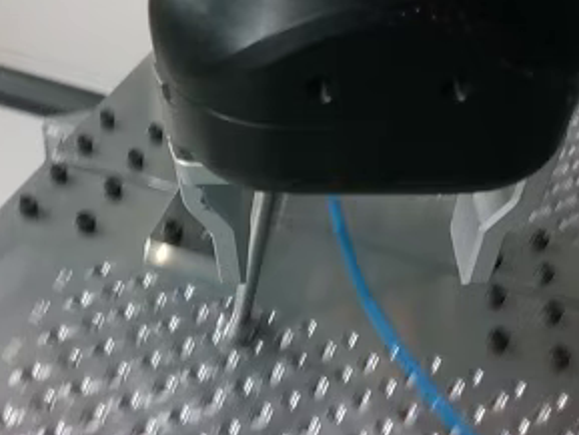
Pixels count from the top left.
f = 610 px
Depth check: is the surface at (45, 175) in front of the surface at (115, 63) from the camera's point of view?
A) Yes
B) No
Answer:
A
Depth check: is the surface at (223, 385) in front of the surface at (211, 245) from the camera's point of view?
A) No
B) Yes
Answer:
B
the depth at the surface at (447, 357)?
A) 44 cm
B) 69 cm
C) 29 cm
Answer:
C
